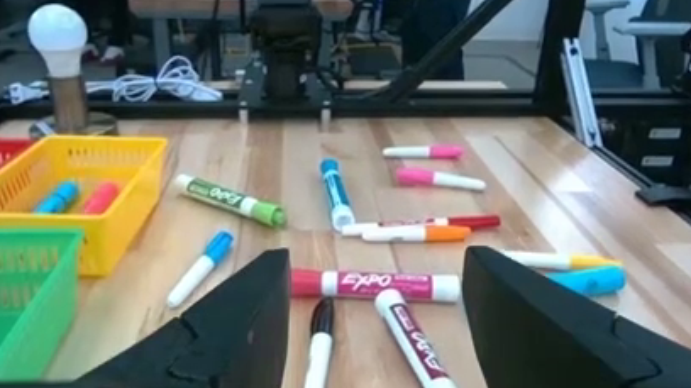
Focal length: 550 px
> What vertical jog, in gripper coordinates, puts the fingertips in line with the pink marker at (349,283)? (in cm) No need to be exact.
The up/down offset of the pink marker at (349,283) from the tool axis, in gripper coordinates, is 14 cm down.
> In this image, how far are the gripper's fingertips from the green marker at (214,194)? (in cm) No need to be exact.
The fingertips are 40 cm from the green marker at (214,194).
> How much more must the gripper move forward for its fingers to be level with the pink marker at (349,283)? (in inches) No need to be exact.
9 in in the pointing direction.
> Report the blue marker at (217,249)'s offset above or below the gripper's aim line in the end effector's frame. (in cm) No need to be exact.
The TCP, moving up or down in the gripper's frame to center on the blue marker at (217,249), needs to go 14 cm down.
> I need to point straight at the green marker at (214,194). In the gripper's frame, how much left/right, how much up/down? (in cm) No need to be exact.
Aligning the claw with the green marker at (214,194) in the gripper's own frame takes 12 cm left and 12 cm down.
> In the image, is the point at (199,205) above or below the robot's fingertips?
In the image, the point at (199,205) is above the robot's fingertips.
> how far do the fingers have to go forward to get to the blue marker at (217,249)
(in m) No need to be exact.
0.27 m from the fingertips.
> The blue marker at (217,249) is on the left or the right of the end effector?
For the blue marker at (217,249), it's left.
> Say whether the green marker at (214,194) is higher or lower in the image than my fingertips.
The green marker at (214,194) is higher in the image.
